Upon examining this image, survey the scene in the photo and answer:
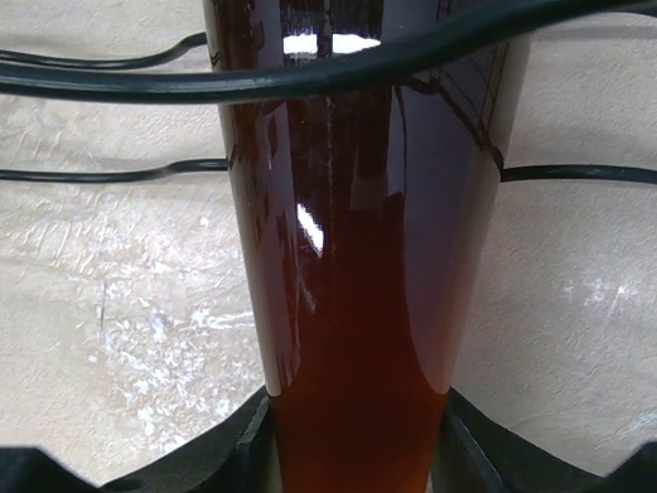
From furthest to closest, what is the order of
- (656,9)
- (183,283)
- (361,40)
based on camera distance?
(183,283)
(656,9)
(361,40)

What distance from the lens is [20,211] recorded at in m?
0.198

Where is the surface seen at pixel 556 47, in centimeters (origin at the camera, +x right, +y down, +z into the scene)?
(6.2, -5.4, 14.6)

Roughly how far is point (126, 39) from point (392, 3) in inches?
4.88

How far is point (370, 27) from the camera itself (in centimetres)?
9.1

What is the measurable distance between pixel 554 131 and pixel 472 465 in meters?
0.101

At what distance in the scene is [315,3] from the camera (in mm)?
93

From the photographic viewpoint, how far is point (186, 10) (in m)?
0.178

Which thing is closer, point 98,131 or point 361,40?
point 361,40

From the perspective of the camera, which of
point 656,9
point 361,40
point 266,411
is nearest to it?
point 361,40

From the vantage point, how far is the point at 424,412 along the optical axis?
10.8 cm

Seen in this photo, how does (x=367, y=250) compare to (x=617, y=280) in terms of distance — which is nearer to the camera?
(x=367, y=250)

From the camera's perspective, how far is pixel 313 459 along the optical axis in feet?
0.367

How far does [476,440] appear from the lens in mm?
91

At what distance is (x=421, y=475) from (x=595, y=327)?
0.216 ft

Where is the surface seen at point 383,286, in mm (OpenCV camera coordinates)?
(10, 7, 98)

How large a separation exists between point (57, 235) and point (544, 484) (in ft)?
0.581

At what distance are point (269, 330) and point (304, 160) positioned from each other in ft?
0.118

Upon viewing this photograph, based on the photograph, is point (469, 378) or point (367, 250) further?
point (469, 378)

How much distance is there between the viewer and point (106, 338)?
18.7 cm

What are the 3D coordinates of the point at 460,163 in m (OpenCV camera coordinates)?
(0.024, -0.015, 0.097)

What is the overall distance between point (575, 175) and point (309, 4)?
0.295ft

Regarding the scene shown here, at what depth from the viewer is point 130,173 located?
185 millimetres
